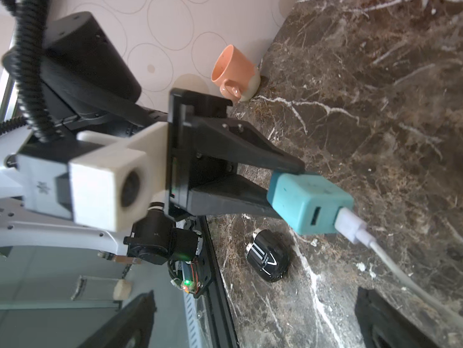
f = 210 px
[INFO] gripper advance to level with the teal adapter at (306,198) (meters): 0.04
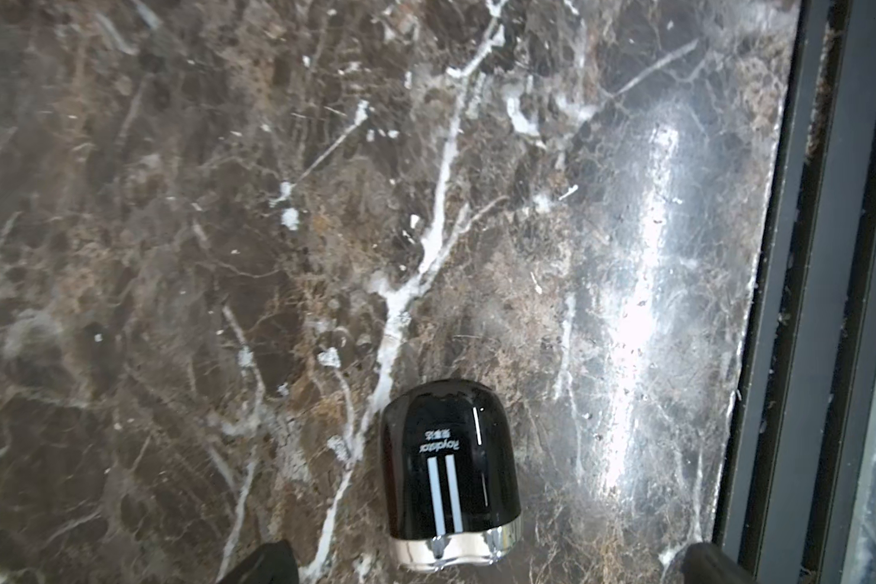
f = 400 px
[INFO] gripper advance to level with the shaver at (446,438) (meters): 0.06
